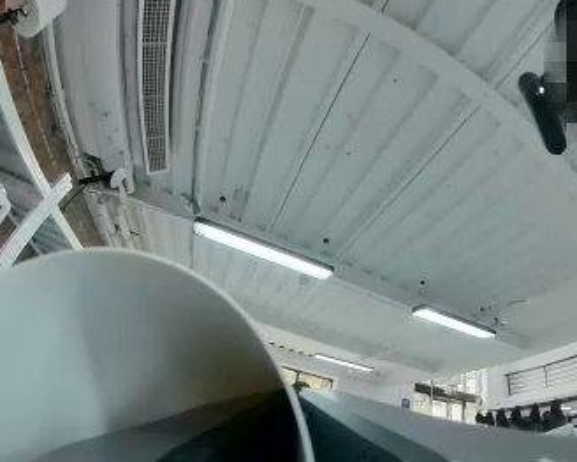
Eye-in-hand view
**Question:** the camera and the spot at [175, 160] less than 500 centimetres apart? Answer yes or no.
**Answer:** yes

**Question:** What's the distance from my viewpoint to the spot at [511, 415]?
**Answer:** Looks like 235.5 centimetres.

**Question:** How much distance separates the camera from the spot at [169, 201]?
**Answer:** The spot at [169, 201] sits about 245.4 centimetres away.

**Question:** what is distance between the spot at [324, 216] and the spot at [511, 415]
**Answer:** Looks like 362.9 centimetres.

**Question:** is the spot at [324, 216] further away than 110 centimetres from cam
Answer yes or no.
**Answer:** yes

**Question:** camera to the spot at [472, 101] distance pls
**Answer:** It's about 130.0 centimetres away.

